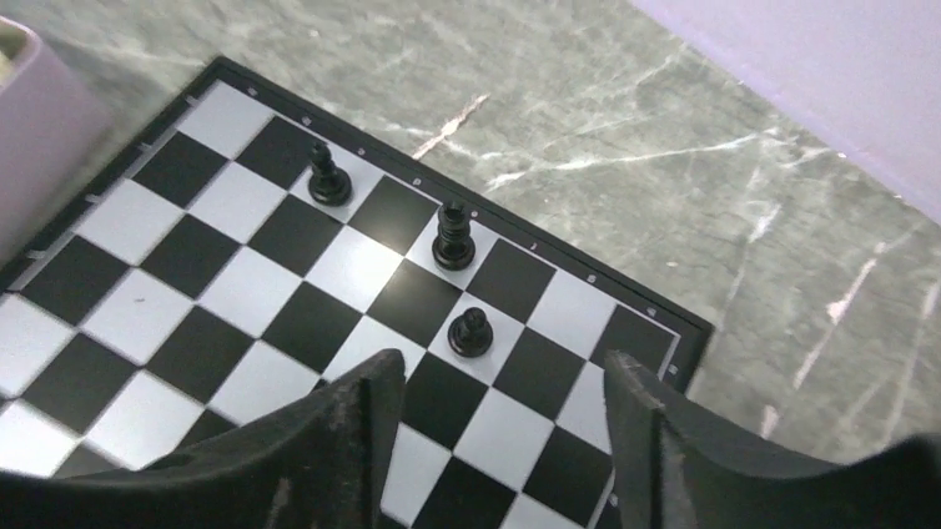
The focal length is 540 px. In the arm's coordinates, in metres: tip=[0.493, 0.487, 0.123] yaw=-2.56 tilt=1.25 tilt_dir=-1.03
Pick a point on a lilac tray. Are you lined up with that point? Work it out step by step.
Lilac tray: at (45, 117)
Where the gripper would land if it went straight down: (486, 415)
Gap right in the picture ≈ -0.199 m
Gap up in the picture ≈ 0.121 m
Picture right, in the arm's axes = (cos(yaw), sin(yaw)) = (cos(-2.56), sin(-2.56)) = (-0.836, -0.549)
Picture up, in the arm's axes = (-sin(yaw), cos(yaw)) = (0.549, -0.836)
Move = gap right * picture right + gap up * picture up = -0.199 * (-0.836, -0.549) + 0.121 * (0.549, -0.836) = (0.233, 0.008) m
Target = tip + move = (0.493, 0.487) + (0.233, 0.008) = (0.726, 0.495) m
Distance to move = sqrt(0.233^2 + 0.008^2) = 0.233 m
Lined up (within 0.02 m)? 0.233 >= 0.02, so no
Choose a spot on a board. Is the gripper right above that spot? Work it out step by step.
Board: at (204, 292)
Where the gripper would land if it went straight down: (486, 415)
Gap right in the picture ≈ -0.123 m
Gap up in the picture ≈ 0.049 m
Picture right, in the arm's axes = (cos(yaw), sin(yaw)) = (cos(-2.56), sin(-2.56)) = (-0.836, -0.549)
Picture up, in the arm's axes = (-sin(yaw), cos(yaw)) = (0.549, -0.836)
Move = gap right * picture right + gap up * picture up = -0.123 * (-0.836, -0.549) + 0.049 * (0.549, -0.836) = (0.130, 0.027) m
Target = tip + move = (0.493, 0.487) + (0.130, 0.027) = (0.623, 0.514) m
Distance to move = sqrt(0.130^2 + 0.027^2) = 0.133 m
Lined up (within 0.02 m)? 0.133 >= 0.02, so no
